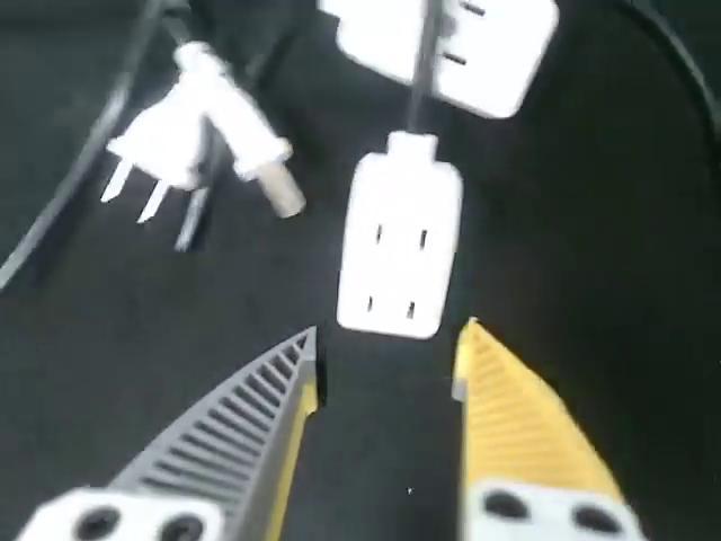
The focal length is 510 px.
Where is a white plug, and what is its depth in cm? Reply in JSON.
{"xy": [407, 196], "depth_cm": 13.3}
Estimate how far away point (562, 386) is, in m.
0.167
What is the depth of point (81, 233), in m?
0.165
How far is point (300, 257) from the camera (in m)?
0.163
